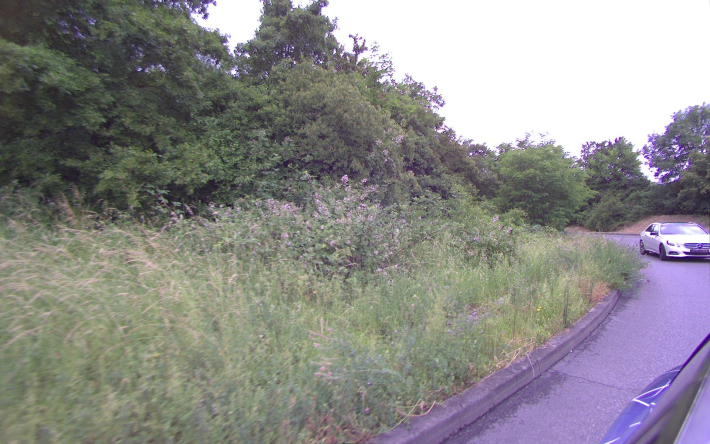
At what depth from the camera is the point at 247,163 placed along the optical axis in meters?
8.85

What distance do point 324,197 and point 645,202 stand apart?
4227 cm

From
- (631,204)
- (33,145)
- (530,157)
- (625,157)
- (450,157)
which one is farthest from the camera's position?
(625,157)

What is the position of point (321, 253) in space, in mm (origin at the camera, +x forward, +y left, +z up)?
(5678, 442, -532)

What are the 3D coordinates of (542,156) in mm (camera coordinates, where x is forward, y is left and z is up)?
(16289, -8515, 2625)

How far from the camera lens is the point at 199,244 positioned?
241 inches

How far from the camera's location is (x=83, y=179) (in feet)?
26.5

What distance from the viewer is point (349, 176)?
9209 millimetres

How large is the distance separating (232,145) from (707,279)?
12.4 m

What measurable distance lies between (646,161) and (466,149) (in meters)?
28.5

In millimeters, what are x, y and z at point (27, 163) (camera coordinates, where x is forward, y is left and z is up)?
(7469, 6567, 1065)

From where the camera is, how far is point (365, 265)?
19.0 feet

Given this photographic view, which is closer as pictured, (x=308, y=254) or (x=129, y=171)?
(x=308, y=254)

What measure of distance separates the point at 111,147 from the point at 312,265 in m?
5.29

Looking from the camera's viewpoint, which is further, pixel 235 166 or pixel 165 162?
pixel 235 166

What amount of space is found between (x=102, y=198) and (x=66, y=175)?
70.5 inches

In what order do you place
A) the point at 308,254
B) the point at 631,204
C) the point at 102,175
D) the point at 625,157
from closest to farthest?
1. the point at 308,254
2. the point at 102,175
3. the point at 631,204
4. the point at 625,157

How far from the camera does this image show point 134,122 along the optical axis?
786cm

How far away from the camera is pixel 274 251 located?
5.93 metres

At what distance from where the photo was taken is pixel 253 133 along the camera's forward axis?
30.1 feet

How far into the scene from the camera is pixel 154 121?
26.7 ft

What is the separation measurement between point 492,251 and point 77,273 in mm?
7977

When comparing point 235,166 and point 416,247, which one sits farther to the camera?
point 235,166
